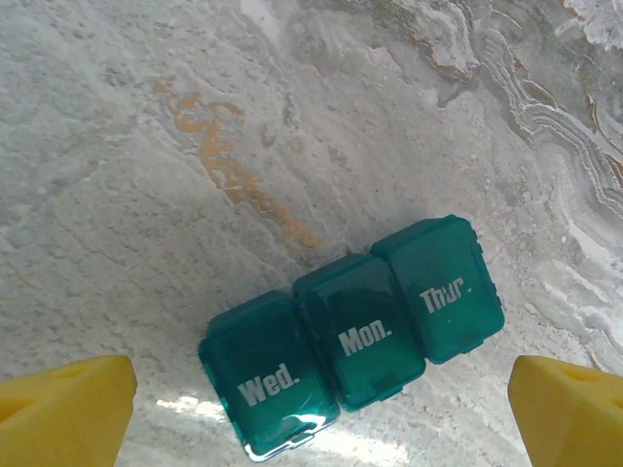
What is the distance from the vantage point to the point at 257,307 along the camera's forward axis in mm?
108

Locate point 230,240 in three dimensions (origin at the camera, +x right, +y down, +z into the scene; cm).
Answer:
(-2.7, 0.2, 12.2)

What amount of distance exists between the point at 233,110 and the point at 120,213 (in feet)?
0.154

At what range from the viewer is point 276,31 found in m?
0.123

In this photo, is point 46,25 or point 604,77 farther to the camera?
point 604,77

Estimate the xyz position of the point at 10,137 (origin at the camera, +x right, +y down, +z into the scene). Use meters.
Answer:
(-0.087, -0.027, 0.107)

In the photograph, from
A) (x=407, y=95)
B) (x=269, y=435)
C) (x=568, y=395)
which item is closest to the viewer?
(x=568, y=395)

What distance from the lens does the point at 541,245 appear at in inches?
5.81

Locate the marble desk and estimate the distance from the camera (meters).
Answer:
(147, 195), 0.116 meters

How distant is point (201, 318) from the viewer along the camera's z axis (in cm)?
12.0

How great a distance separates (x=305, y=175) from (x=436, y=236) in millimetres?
46

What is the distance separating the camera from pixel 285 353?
10.5 centimetres

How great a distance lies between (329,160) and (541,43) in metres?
0.097

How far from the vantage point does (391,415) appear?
0.445 feet

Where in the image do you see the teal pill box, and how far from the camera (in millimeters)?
(355, 336), 109 millimeters

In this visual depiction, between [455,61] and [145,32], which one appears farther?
[455,61]

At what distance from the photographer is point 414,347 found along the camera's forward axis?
114mm

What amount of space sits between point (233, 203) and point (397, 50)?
0.078 meters

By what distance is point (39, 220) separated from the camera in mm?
109
